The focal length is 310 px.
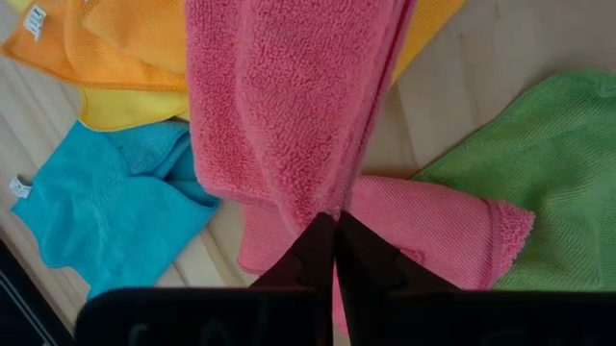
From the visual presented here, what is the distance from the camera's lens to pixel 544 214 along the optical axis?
20.7cm

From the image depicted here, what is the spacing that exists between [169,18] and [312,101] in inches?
6.05

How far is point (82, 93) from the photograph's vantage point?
0.926 feet

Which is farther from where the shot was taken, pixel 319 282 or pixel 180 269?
pixel 180 269

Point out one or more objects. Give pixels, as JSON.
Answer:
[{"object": "pink towel", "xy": [327, 196]}]

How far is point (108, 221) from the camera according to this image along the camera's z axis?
324mm

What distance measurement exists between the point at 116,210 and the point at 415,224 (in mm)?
284

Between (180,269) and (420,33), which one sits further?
(180,269)

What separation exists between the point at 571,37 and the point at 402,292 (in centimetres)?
23.2

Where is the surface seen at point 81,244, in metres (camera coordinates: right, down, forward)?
(-0.269, 0.081, 0.362)

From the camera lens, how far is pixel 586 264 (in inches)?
7.87

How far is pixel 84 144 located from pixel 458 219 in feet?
1.12

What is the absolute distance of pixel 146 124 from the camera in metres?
0.28

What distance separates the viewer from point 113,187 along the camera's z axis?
0.30m

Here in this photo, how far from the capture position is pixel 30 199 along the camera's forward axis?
352 mm

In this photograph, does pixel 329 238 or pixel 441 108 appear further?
pixel 441 108

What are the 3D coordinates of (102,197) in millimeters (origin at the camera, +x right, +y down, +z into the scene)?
(-212, 22, 315)

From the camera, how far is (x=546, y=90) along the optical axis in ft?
0.66
